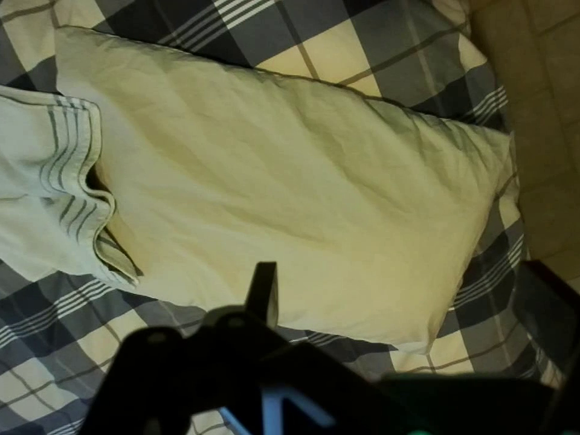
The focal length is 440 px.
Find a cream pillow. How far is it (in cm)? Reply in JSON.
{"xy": [263, 168], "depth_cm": 65.3}
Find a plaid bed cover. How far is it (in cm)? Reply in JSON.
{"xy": [24, 336], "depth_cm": 93.9}
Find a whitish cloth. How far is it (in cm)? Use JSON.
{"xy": [13, 142], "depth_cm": 70.3}
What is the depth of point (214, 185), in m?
0.659
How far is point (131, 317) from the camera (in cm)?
91.4
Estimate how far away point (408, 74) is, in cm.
66.9
